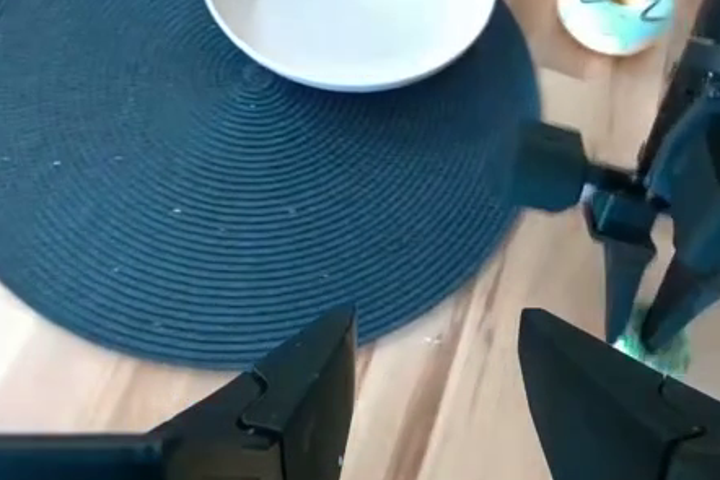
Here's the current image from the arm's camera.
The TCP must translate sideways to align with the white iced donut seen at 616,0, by 6 inches to the right.
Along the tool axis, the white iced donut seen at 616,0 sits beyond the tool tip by 13 inches.
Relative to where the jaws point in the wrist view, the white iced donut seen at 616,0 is 4 inches up.
